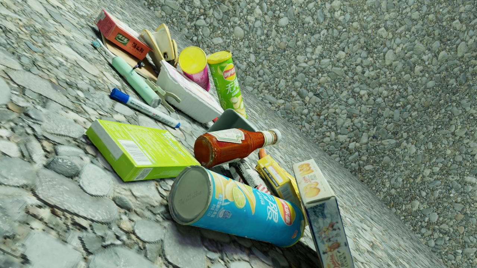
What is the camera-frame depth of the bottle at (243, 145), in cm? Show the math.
Opposite edges: (194, 155), (280, 131)
Real size across the view ~ 16.9 cm
Apparent size = sqrt((280 - 194)**2 + (155 - 131)**2) = 89 px
Focal length ~ 340 px
Distance from the camera = focal length * real size / apparent size = 340 * 16.9 / 89 = 64.6 cm
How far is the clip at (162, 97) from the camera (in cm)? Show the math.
Opposite edges: (145, 81), (174, 109)
Real size across the view ~ 8.4 cm
Apparent size = sqrt((174 - 145)**2 + (109 - 81)**2) = 40 px
Distance from the camera = focal length * real size / apparent size = 340 * 8.4 / 40 = 71.4 cm
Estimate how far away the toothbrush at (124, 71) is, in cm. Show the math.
Opposite edges: (97, 38), (159, 105)
Real size across the view ~ 18.7 cm
Apparent size = sqrt((159 - 97)**2 + (105 - 38)**2) = 91 px
Distance from the camera = focal length * real size / apparent size = 340 * 18.7 / 91 = 69.9 cm
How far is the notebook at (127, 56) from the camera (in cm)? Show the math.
Opposite edges: (100, 33), (157, 78)
Real size across the view ~ 18.4 cm
Apparent size = sqrt((157 - 100)**2 + (78 - 33)**2) = 73 px
Distance from the camera = focal length * real size / apparent size = 340 * 18.4 / 73 = 85.7 cm
